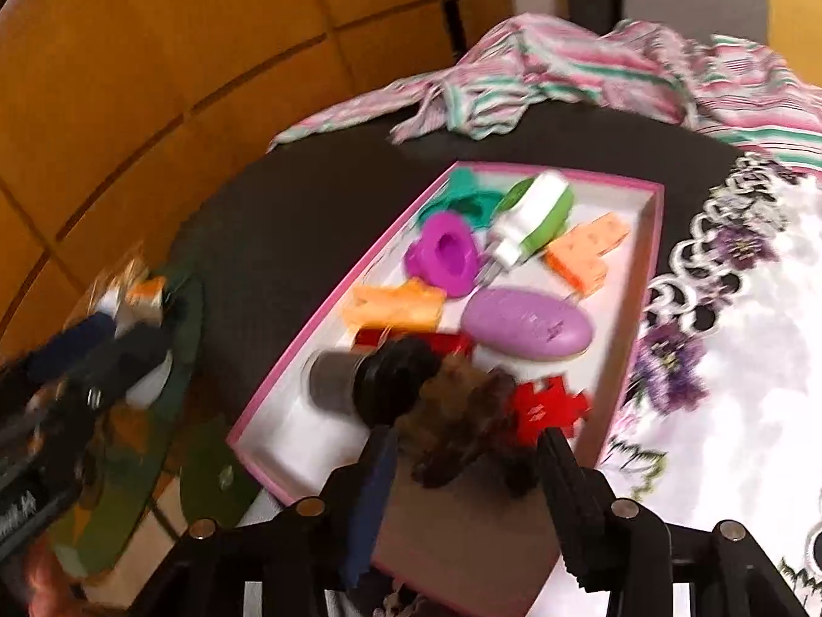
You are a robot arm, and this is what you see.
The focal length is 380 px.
(1) where is the purple oval scrubber at pixel (x=524, y=323) relative to the cloth at pixel (x=732, y=91) in camera left/right, up/down, forward/back terms?
Options: left: 40.6 cm; down: 39.5 cm; back: 20.4 cm | left: 40.6 cm; up: 39.5 cm; back: 20.4 cm | right: 40.6 cm; down: 39.5 cm; back: 20.4 cm | right: 40.6 cm; up: 39.5 cm; back: 20.4 cm
Solution: left: 40.6 cm; down: 39.5 cm; back: 20.4 cm
(2) With the cloth at pixel (x=732, y=91) as the goal, is the required motion of the tray at pixel (x=476, y=551) to the left or to the right in the image?
Options: right | left
Solution: right
(3) Which is it for the cloth at pixel (x=732, y=91) to reach the tray at pixel (x=476, y=551): farther from the camera, or closer to it?
Options: closer | farther
Solution: closer
(4) Which direction in the image, down or up, should the tray at pixel (x=476, y=551) be moved toward the purple oval scrubber?
Options: up | down
Solution: up
(5) Is the 2 cm finger gap too small to fit the purple oval scrubber?
Options: Yes | No
Solution: Yes
